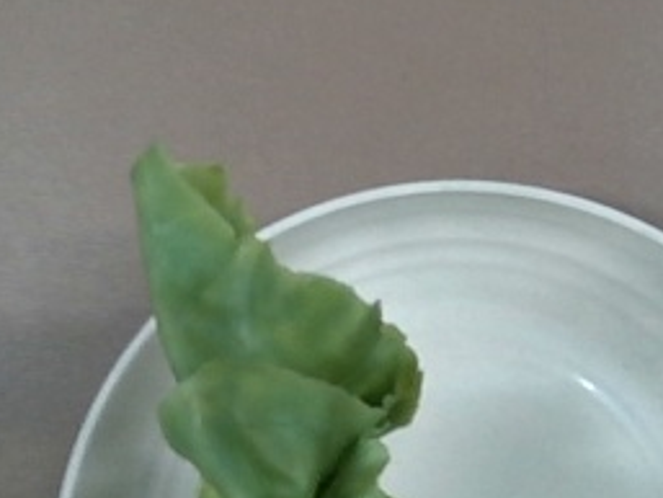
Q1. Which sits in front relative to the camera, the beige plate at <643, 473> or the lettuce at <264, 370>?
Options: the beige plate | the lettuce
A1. the lettuce

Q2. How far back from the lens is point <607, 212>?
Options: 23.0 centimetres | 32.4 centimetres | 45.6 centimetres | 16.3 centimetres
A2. 23.0 centimetres

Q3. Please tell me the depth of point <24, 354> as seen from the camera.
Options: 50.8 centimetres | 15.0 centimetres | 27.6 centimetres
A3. 27.6 centimetres

